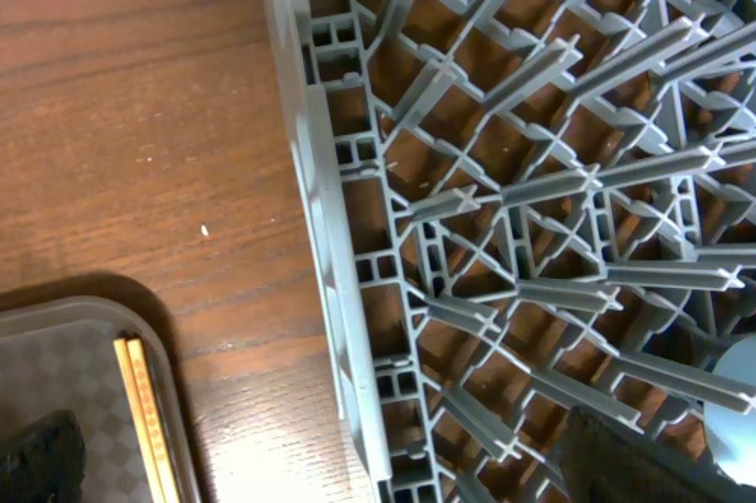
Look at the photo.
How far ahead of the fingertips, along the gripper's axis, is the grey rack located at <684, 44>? about 15.7 cm
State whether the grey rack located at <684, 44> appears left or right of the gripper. right
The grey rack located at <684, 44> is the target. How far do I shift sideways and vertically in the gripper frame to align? 15.7 cm right and 7.3 cm up
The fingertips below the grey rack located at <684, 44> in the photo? yes
